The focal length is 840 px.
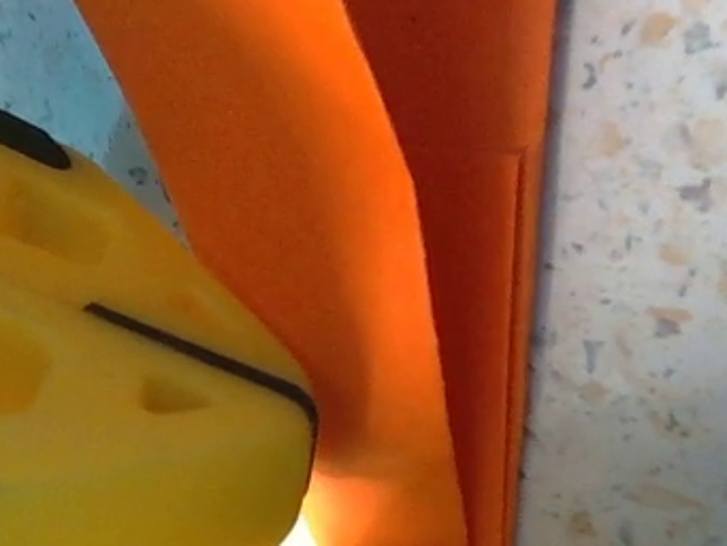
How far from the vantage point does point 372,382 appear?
7.9cm

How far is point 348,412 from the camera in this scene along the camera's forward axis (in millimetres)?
82

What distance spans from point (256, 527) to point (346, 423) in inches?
0.60

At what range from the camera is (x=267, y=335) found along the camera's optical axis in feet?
0.256

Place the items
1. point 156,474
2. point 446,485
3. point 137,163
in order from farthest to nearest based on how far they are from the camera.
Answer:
1. point 137,163
2. point 446,485
3. point 156,474

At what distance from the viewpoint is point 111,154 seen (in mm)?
108

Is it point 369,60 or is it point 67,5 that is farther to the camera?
point 67,5

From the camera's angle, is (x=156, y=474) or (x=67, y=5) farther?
(x=67, y=5)

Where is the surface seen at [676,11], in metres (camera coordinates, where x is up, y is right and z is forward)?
(0.020, 0.023, 0.064)

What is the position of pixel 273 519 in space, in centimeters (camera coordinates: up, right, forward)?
(-2.2, -0.8, 7.2)

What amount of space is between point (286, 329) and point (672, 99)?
41 millimetres

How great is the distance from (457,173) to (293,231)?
0.018 m

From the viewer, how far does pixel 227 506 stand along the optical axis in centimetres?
6.5

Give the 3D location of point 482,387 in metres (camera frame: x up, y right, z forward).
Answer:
(-0.010, 0.011, 0.075)

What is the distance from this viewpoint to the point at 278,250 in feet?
0.269

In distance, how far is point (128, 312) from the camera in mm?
69

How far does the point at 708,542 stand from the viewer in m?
0.068

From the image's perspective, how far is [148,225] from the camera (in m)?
0.083

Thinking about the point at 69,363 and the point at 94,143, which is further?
the point at 94,143

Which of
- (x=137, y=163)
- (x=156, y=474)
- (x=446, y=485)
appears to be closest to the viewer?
(x=156, y=474)

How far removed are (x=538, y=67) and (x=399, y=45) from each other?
12 mm
